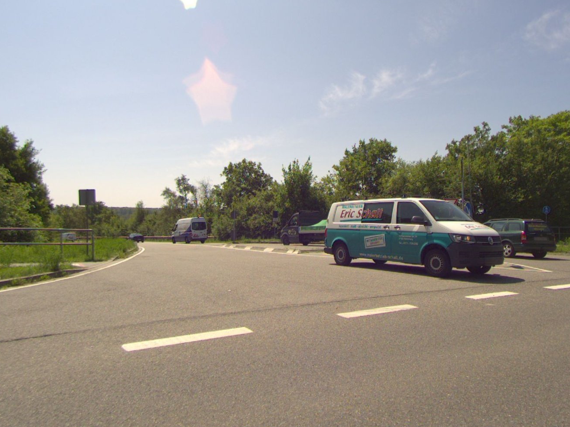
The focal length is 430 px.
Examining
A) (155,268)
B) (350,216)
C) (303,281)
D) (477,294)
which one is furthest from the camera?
(350,216)

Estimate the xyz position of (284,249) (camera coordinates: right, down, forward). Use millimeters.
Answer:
(-32, 1617, 19712)

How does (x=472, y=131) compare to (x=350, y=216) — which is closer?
(x=350, y=216)

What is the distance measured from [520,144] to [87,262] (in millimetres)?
35424

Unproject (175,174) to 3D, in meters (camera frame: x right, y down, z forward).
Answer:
(-17.99, -6.06, 69.25)

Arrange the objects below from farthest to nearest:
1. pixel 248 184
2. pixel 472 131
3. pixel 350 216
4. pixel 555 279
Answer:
pixel 248 184 → pixel 472 131 → pixel 350 216 → pixel 555 279

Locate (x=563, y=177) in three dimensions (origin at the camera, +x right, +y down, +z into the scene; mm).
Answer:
(22160, -2783, 35003)

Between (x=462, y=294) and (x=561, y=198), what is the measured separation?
1335 inches

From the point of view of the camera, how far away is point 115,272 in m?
10.4

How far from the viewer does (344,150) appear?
4806 centimetres

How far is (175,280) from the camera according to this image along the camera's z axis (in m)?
8.79

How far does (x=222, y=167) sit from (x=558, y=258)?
45116mm

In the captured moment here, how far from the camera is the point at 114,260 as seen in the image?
13.7 m

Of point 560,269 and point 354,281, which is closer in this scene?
point 354,281

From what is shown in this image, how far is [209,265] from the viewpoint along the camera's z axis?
11.7m

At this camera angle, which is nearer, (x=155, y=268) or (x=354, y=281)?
(x=354, y=281)

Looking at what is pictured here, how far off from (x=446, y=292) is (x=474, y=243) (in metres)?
2.70

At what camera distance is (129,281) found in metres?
8.59

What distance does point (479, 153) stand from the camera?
35.6m

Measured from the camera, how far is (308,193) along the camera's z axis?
41.6 meters

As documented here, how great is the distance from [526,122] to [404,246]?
1408 inches

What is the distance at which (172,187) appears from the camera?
70.7 m

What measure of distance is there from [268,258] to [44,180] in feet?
119
